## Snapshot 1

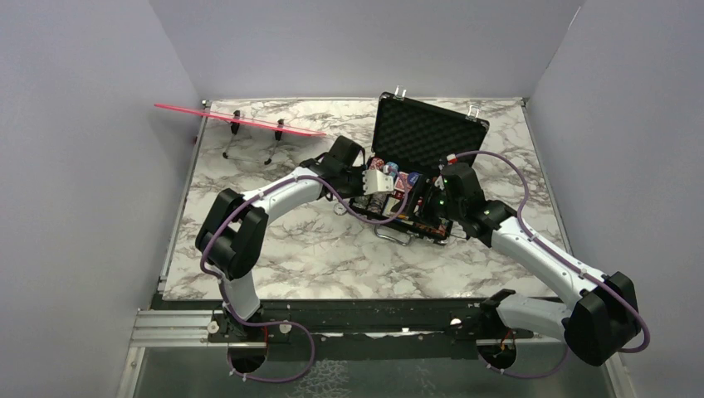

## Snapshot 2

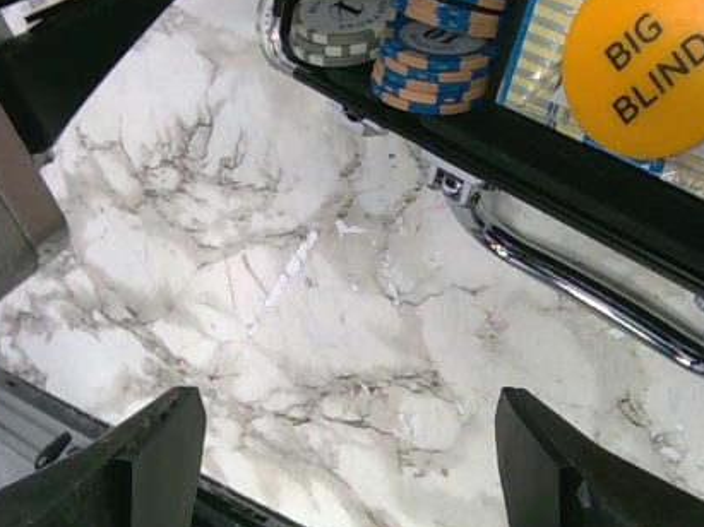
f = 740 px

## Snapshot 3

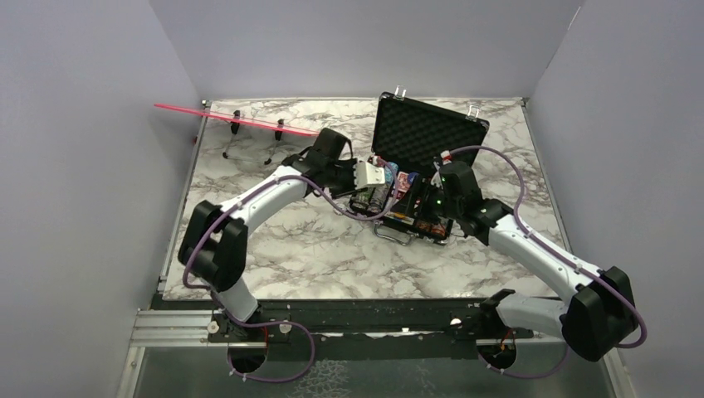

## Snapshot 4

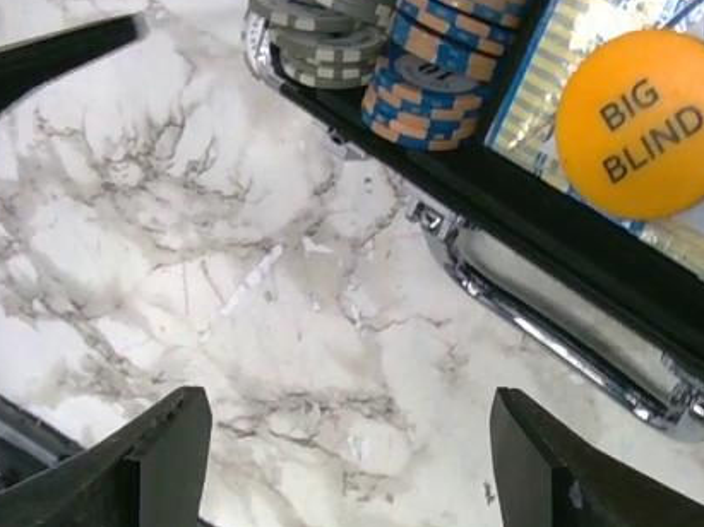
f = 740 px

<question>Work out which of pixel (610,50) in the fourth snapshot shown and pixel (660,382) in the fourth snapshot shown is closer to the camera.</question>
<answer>Pixel (610,50) in the fourth snapshot shown.</answer>
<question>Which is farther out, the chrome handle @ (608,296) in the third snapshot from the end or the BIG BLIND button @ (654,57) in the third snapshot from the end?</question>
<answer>The chrome handle.</answer>
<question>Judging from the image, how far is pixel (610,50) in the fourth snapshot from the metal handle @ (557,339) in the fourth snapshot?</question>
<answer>9.9 cm.</answer>
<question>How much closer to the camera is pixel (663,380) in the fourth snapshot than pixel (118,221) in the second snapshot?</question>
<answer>24.1 cm.</answer>
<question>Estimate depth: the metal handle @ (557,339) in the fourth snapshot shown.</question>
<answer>25.1 cm.</answer>
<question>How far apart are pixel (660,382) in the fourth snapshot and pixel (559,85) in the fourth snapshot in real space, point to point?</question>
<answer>10.2 cm.</answer>
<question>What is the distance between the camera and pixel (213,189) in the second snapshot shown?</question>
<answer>39.9 cm.</answer>
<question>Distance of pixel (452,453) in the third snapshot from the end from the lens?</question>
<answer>32.1 cm.</answer>
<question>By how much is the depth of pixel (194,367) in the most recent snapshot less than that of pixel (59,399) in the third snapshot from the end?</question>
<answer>21.8 cm.</answer>
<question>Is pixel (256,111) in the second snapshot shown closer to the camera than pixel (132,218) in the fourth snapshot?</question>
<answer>Yes.</answer>
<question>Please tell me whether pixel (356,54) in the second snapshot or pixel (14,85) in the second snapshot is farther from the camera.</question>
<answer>Pixel (356,54) in the second snapshot.</answer>
